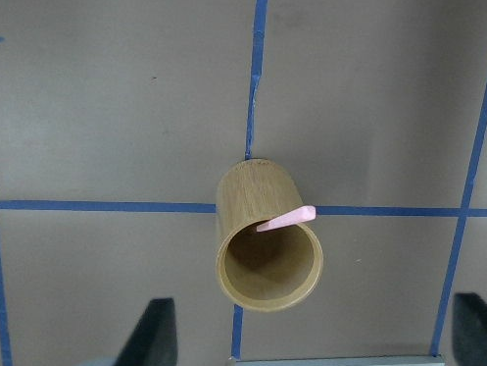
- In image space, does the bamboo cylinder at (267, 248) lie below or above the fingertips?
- above
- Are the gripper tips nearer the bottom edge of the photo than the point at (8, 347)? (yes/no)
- no
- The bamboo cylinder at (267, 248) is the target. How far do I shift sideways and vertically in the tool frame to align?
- left by 0.023 meters, then down by 0.074 meters
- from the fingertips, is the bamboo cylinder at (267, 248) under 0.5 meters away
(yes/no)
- yes
